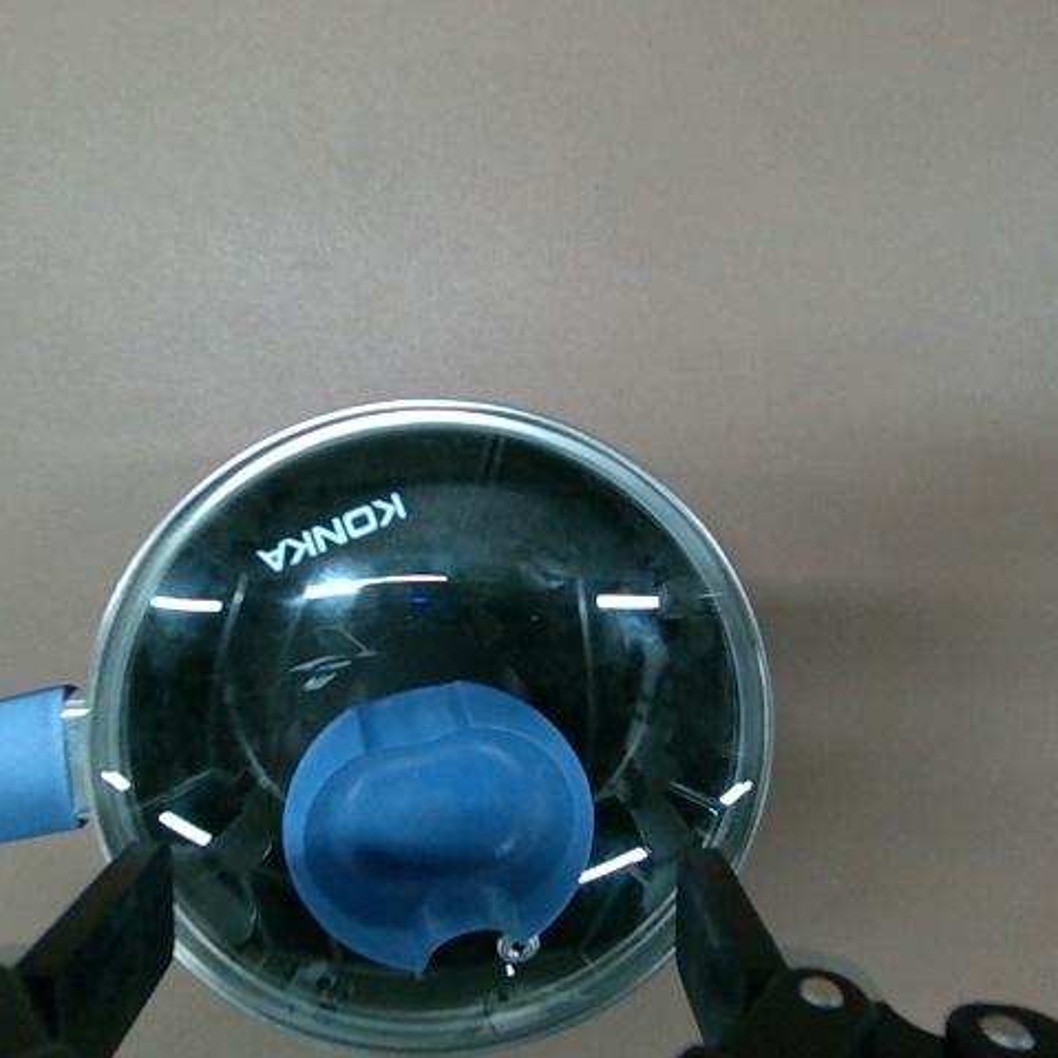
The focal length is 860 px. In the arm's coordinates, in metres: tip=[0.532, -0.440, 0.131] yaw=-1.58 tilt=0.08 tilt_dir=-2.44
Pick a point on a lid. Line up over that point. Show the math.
Lid: at (453, 805)
Going straight down, the gripper lands at: (428, 850)
Offset right in the picture: about 0.005 m
Offset up in the picture: about 0.010 m
Picture right, in the arm's axes = (cos(yaw), sin(yaw)) = (cos(-1.58), sin(-1.58)) = (-0.009, -1.000)
Picture up, in the arm's axes = (-sin(yaw), cos(yaw)) = (1.000, -0.009)
Move = offset right * picture right + offset up * picture up = 0.005 * (-0.009, -1.000) + 0.010 * (1.000, -0.009) = (0.010, -0.005) m
Goal = tip + move = (0.532, -0.440) + (0.010, -0.005) = (0.542, -0.445) m
Length of the move = sqrt(0.010^2 + (-0.005)^2) = 0.011 m
Lined up already (within 0.02 m)? 0.011 < 0.02, so yes
